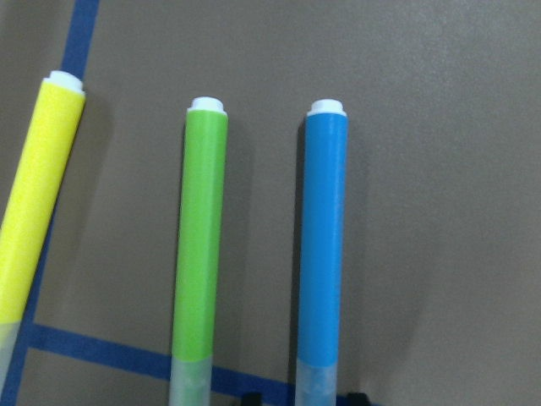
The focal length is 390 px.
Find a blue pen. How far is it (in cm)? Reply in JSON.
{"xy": [323, 245], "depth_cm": 14.3}
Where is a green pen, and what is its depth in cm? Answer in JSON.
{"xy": [200, 238], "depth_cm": 14.5}
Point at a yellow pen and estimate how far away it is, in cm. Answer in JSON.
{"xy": [34, 204], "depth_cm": 14.6}
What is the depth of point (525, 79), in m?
0.153
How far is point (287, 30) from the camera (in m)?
0.156
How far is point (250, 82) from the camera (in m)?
0.156
